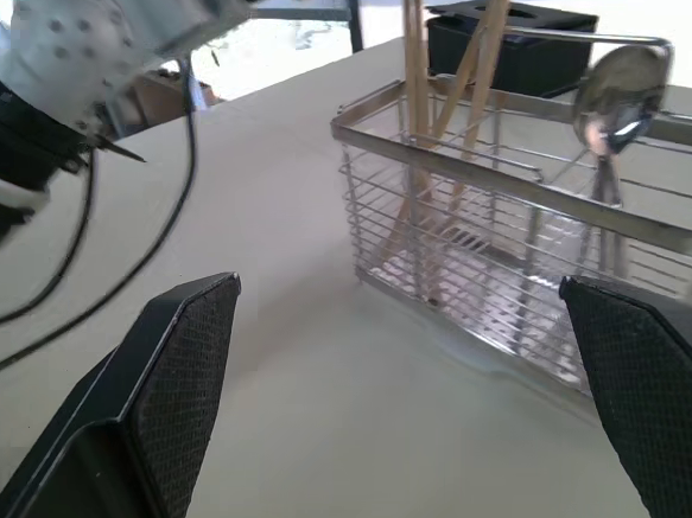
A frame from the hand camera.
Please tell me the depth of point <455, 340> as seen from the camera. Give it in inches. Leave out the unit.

12.5

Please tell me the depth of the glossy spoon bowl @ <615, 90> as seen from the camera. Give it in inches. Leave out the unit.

7.3

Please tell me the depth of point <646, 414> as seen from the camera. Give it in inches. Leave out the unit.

2.9

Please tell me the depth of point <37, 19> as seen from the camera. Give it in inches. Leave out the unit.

7.9

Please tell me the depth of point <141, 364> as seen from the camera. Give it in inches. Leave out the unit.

2.5

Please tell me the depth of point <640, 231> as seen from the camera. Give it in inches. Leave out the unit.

7.2

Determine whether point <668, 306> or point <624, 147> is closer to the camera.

point <668, 306>

